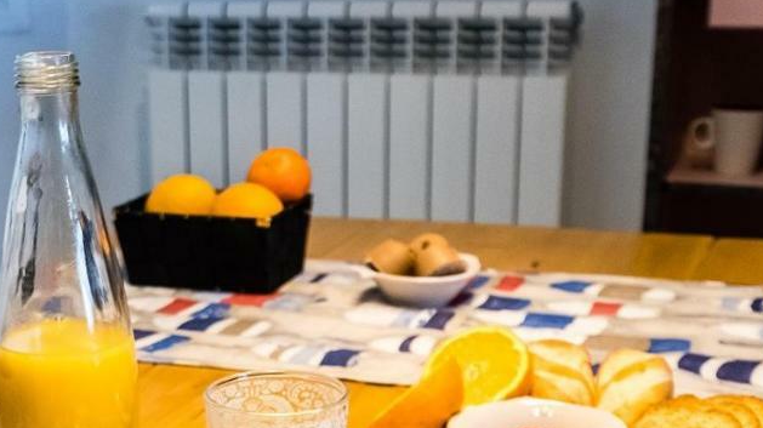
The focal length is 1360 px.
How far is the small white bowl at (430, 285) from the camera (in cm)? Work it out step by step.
Edges: (374, 285), (481, 268)
Physical size ≈ 11.6 cm
Apparent size = √((481 - 374)² + (285 - 268)²) = 108 px
Depth = focal length × physical size / apparent size = 1360 × 11.6 / 108 = 146.1 cm
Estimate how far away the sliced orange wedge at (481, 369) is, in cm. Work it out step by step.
Edges: (423, 371), (529, 370)
Physical size ≈ 8.4 cm
Apparent size = √((529 - 423)² + (371 - 370)²) = 106 px
Depth = focal length × physical size / apparent size = 1360 × 8.4 / 106 = 107.8 cm
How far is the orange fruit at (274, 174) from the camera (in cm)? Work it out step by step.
Edges: (246, 175), (312, 175)
Physical size ≈ 7.7 cm
Apparent size = 312 - 246 = 66 px
Depth = focal length × physical size / apparent size = 1360 × 7.7 / 66 = 158.7 cm
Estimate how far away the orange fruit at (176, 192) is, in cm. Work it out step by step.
Edges: (147, 194), (217, 197)
Physical size ≈ 7.9 cm
Apparent size = √((217 - 147)² + (197 - 194)²) = 70 px
Depth = focal length × physical size / apparent size = 1360 × 7.9 / 70 = 153.5 cm
